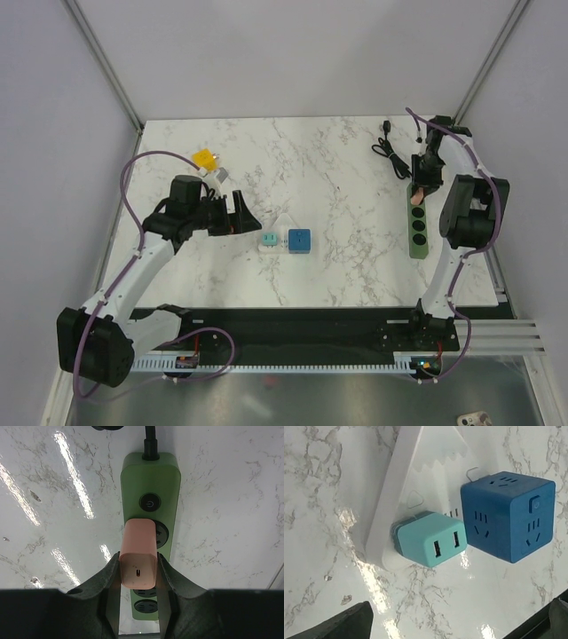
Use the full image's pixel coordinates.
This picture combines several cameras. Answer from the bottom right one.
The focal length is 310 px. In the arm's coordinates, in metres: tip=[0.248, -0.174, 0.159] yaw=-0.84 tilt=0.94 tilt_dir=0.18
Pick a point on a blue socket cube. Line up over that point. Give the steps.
Blue socket cube: pixel (510, 517)
Going straight down, the gripper lands at: (360, 575)
Gap right in the picture ≈ 0.089 m
Gap up in the picture ≈ 0.047 m
Picture right, in the arm's axes = (cos(yaw), sin(yaw)) = (cos(-0.84), sin(-0.84)) = (0.667, -0.745)
Picture up, in the arm's axes = (-sin(yaw), cos(yaw)) = (0.745, 0.667)
Move = gap right × picture right + gap up × picture up = 0.089 × (0.667, -0.745) + 0.047 × (0.745, 0.667) = (0.094, -0.035) m
New position = tip + move = (0.248, -0.174) + (0.094, -0.035) = (0.342, -0.209) m
Length of the move = √(0.094² + (-0.035)²) = 0.100 m
Lined up to begin with (within 0.02 m)? 0.100 ≥ 0.02, so no
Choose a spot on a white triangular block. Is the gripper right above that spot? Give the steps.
White triangular block: pixel (412, 473)
Going straight down, the gripper lands at: (360, 575)
Gap right in the picture ≈ 0.029 m
Gap up in the picture ≈ 0.082 m
Picture right, in the arm's axes = (cos(yaw), sin(yaw)) = (cos(-0.84), sin(-0.84)) = (0.667, -0.745)
Picture up, in the arm's axes = (-sin(yaw), cos(yaw)) = (0.745, 0.667)
Move = gap right × picture right + gap up × picture up = 0.029 × (0.667, -0.745) + 0.082 × (0.745, 0.667) = (0.080, 0.033) m
New position = tip + move = (0.248, -0.174) + (0.080, 0.033) = (0.328, -0.141) m
Length of the move = √(0.080² + 0.033²) = 0.087 m
Lined up (within 0.02 m)? 0.087 ≥ 0.02, so no
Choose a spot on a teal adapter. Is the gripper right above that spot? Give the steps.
Teal adapter: pixel (431, 540)
Going straight down, the gripper lands at: (360, 575)
Gap right in the picture ≈ 0.025 m
Gap up in the picture ≈ 0.031 m
Picture right, in the arm's axes = (cos(yaw), sin(yaw)) = (cos(-0.84), sin(-0.84)) = (0.667, -0.745)
Picture up, in the arm's axes = (-sin(yaw), cos(yaw)) = (0.745, 0.667)
Move = gap right × picture right + gap up × picture up = 0.025 × (0.667, -0.745) + 0.031 × (0.745, 0.667) = (0.040, 0.002) m
New position = tip + move = (0.248, -0.174) + (0.040, 0.002) = (0.288, -0.172) m
Length of the move = √(0.040² + 0.002²) = 0.040 m
Lined up (within 0.02 m)? 0.040 ≥ 0.02, so no
